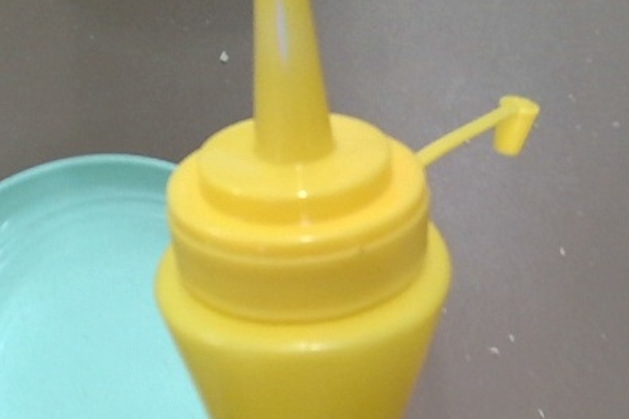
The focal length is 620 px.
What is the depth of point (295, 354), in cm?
7.9
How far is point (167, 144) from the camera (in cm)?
29.9
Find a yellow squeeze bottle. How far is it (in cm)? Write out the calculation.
Pixel: (298, 298)
Opposite edges: (170, 245), (429, 339)
Apparent span = √((429 - 170)² + (339 - 245)²) = 276 px
True span ≈ 3.8 cm
Depth = focal length · true span / apparent span = 620 · 3.8 / 276 = 8.5 cm
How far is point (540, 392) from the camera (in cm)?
27.6
